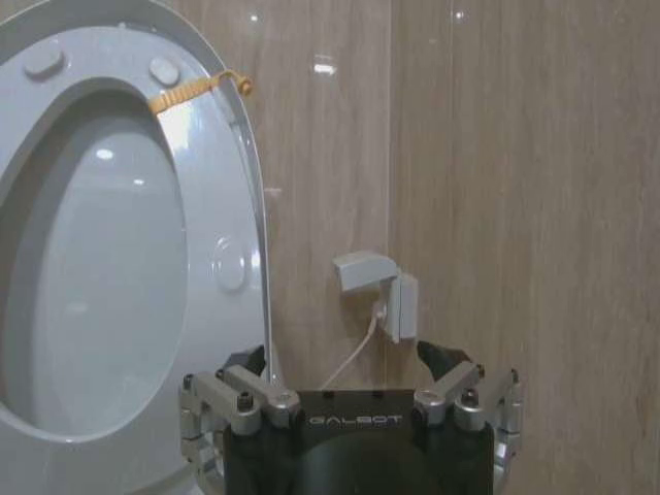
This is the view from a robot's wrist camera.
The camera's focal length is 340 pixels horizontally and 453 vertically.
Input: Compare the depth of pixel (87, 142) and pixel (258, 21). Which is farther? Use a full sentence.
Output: When pixel (87, 142) and pixel (258, 21) are compared by camera distance, the farther is pixel (258, 21).
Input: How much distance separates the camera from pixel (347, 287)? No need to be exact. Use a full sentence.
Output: The z-distance from the camera to pixel (347, 287) is 0.63 meters.
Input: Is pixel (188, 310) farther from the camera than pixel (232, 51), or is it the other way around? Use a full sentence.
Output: Of pixel (188, 310) and pixel (232, 51), the one with the larger depth is pixel (232, 51).
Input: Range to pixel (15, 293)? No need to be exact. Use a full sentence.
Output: Relative to the camera, pixel (15, 293) sits at a depth of 0.35 meters.
